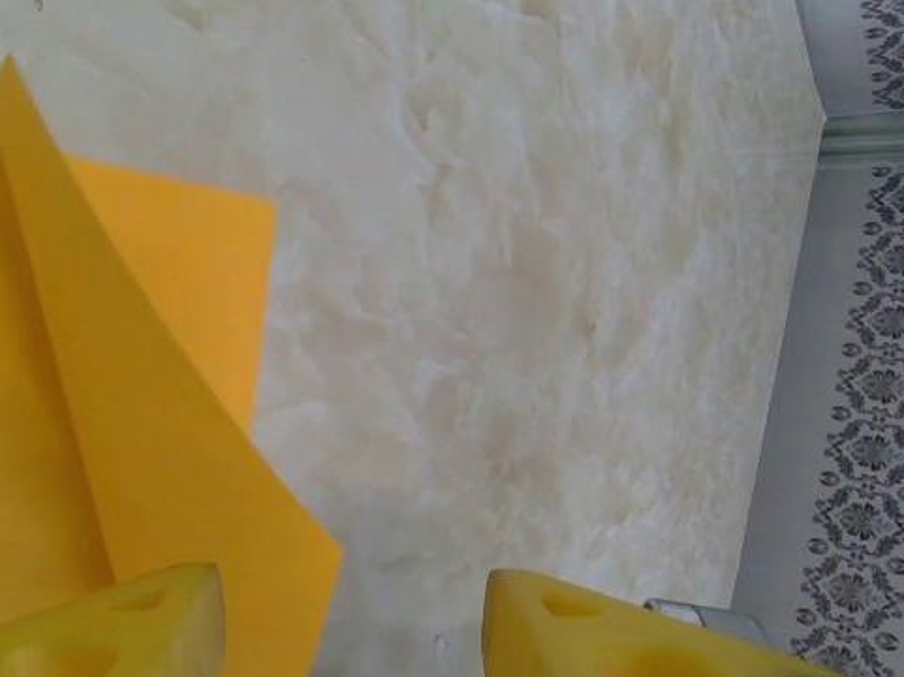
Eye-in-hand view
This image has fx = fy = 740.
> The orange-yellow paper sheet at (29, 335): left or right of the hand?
Left
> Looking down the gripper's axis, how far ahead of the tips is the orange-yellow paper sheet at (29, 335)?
58 mm
